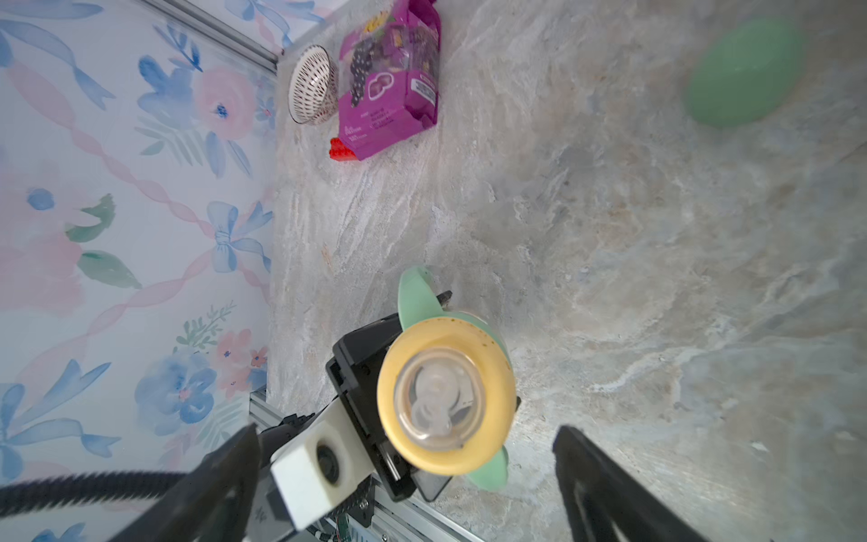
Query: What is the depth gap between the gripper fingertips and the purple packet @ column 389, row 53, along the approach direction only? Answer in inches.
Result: 15.2 inches from the fingertips.
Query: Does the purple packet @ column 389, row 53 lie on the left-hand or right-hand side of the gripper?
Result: Left, no doubt.
